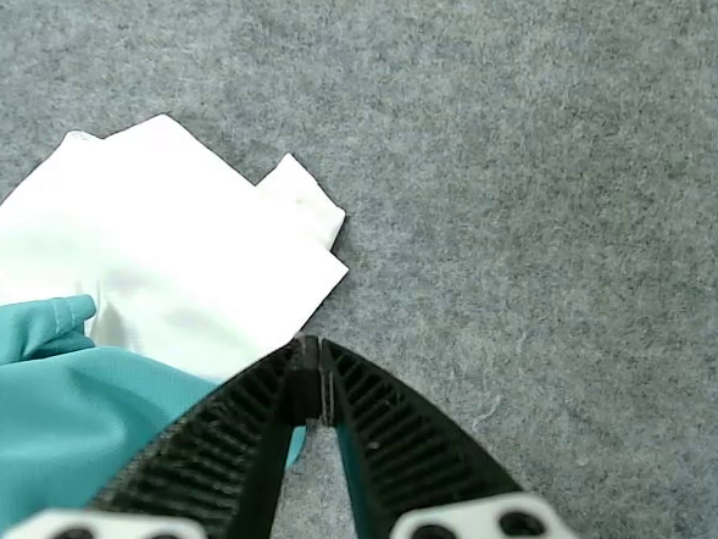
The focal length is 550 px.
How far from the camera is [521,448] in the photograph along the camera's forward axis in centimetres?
25.1

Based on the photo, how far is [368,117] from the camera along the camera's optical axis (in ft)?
0.803

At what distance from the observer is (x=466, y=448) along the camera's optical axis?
9.3cm

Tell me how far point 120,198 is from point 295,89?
0.088 m

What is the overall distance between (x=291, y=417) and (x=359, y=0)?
0.195 meters

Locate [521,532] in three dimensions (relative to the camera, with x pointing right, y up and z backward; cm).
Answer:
(2.2, -3.5, -7.6)

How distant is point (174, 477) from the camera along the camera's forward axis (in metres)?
0.086

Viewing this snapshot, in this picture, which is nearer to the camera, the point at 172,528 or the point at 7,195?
the point at 172,528

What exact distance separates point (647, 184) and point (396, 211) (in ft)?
0.362

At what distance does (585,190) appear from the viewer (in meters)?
0.248

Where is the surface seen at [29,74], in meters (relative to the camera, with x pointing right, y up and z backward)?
(-0.146, 0.086, -0.241)

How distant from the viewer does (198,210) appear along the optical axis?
23.1 cm

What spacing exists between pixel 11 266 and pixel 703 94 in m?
0.306

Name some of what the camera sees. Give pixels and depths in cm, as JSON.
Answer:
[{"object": "loose teal shirt", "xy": [74, 403], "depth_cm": 17.5}, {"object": "flat white shirt", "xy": [172, 243], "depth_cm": 23.0}]

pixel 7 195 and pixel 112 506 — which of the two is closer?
pixel 112 506

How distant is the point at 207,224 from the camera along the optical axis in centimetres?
23.2

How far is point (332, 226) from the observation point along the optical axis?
23.9 centimetres
